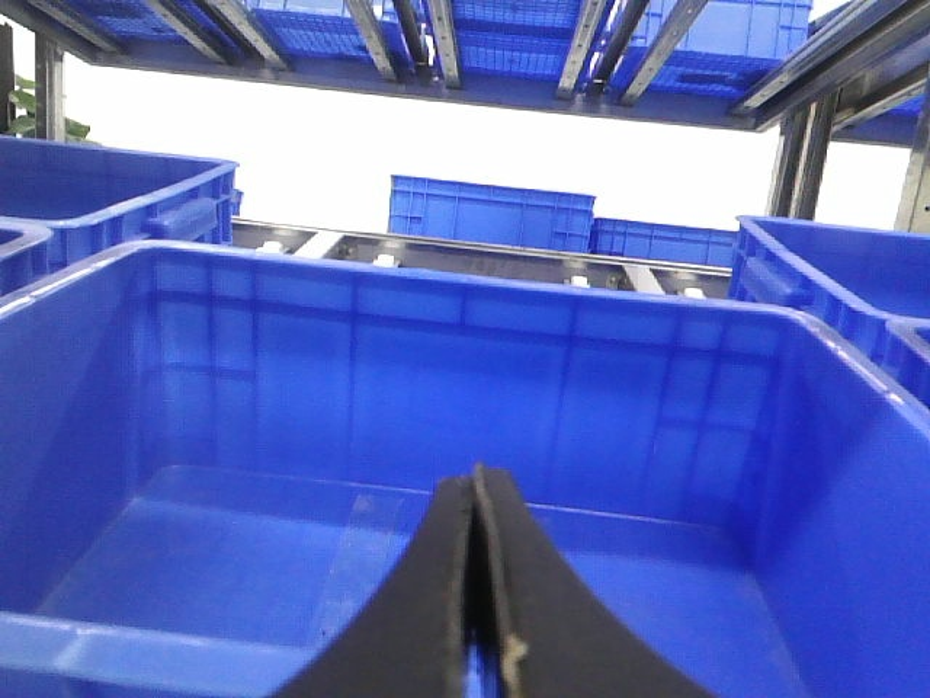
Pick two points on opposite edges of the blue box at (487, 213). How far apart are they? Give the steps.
Real size ≈ 42.2 cm
Edges: (391, 203), (591, 224)
Size in pixels = √((591 - 391)² + (224 - 203)²) = 201 px
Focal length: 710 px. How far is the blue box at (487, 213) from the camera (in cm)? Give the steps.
Depth = focal length · real size / size in pixels = 710 · 42.2 / 201 = 149.1 cm
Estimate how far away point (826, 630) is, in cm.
36.3
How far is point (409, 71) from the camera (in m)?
2.05
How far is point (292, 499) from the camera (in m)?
0.48
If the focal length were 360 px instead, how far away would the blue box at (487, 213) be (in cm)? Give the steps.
Depth = focal length · real size / size in pixels = 360 · 42.2 / 201 = 75.6 cm
